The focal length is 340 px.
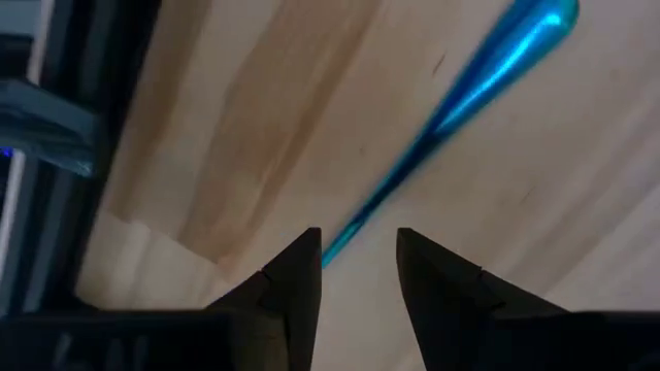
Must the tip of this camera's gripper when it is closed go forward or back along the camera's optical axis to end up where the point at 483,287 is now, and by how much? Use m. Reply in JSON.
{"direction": "back", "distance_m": 0.043}

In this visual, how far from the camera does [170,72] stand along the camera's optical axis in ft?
0.375

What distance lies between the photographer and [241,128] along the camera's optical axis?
0.118 metres

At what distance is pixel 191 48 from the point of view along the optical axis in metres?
0.111

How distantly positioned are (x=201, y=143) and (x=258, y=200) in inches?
1.14

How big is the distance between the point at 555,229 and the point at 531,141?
1.32 inches

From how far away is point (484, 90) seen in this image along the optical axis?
0.343 feet

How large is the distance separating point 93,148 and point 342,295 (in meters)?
0.102

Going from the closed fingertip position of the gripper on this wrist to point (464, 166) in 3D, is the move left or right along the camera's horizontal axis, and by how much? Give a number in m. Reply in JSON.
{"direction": "right", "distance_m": 0.035}

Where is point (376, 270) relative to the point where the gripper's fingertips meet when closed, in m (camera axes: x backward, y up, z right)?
(-0.020, -0.013, 0.007)

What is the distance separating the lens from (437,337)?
0.078 metres

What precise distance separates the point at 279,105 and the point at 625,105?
0.108m

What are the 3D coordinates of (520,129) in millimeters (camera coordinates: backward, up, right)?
(-107, 19, 61)

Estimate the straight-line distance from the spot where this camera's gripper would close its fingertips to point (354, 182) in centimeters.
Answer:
2.4

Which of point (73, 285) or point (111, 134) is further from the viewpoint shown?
point (73, 285)

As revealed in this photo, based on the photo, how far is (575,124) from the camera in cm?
10.5

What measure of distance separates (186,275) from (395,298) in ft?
0.289

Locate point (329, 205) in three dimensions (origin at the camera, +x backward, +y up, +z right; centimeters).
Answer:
(-12.3, -0.6, -0.1)

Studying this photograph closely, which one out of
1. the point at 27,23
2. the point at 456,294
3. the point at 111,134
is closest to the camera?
the point at 456,294

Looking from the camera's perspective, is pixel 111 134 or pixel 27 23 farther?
pixel 111 134

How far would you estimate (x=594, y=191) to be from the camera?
0.363 feet

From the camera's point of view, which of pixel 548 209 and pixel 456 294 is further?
pixel 548 209

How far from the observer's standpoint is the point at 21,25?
96 millimetres

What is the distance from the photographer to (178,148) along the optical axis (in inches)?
4.85

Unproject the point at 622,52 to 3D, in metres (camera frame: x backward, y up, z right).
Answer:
(-0.097, 0.040, 0.085)

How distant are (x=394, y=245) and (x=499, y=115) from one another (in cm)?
5.7

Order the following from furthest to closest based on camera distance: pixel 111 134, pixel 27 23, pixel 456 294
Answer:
pixel 111 134
pixel 27 23
pixel 456 294
